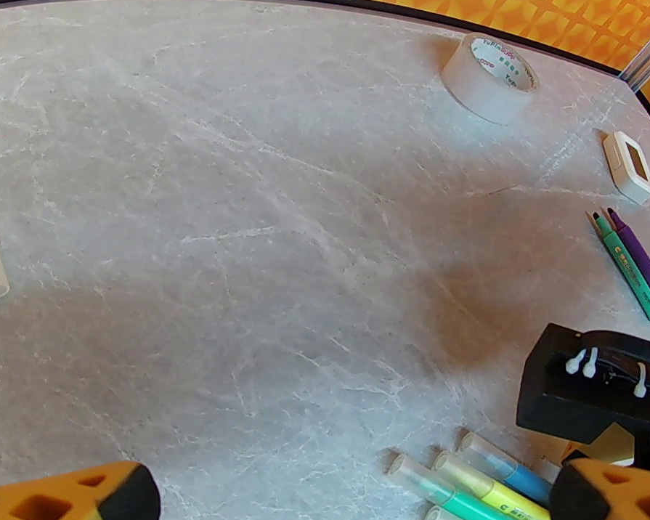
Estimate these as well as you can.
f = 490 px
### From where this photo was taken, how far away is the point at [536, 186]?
Approx. 40.9 cm

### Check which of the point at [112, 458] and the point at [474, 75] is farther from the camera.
The point at [474, 75]

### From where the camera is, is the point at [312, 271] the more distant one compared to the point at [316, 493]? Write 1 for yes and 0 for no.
1

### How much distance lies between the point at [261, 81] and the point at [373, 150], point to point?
Approx. 10.2 cm

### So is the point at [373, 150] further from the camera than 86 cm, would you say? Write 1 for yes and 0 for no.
0

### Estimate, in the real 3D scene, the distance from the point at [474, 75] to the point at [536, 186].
Approx. 11.5 cm

